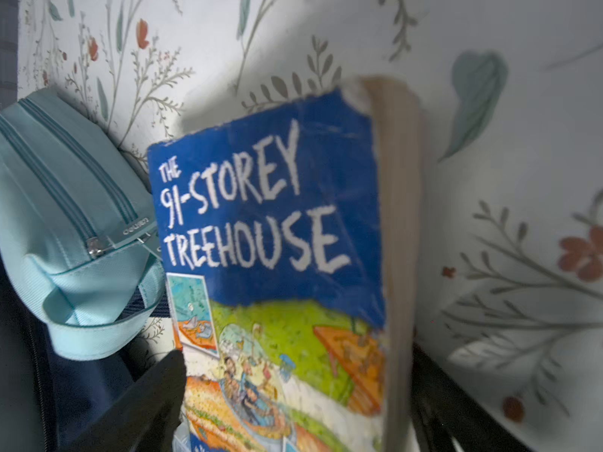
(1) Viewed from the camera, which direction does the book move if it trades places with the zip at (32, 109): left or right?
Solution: left
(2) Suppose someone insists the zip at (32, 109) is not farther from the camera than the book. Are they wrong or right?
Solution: wrong
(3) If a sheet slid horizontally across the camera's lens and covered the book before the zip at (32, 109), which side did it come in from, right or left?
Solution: right
